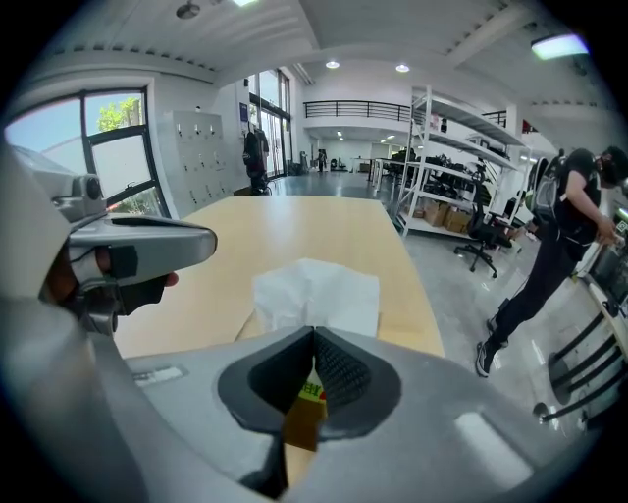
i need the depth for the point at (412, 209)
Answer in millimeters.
The estimated depth of the point at (412, 209) from the camera is 1672 millimeters.
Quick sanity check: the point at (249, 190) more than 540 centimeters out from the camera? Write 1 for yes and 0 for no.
0
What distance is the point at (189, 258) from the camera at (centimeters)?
The camera is separated from the point at (189, 258) by 9 centimeters.
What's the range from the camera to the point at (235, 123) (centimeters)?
The camera sees the point at (235, 123) at a depth of 223 centimeters.
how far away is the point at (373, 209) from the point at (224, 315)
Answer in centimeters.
The direct distance between the point at (224, 315) and the point at (373, 209) works out to 64 centimeters.
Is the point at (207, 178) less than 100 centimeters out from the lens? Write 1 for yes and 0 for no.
0
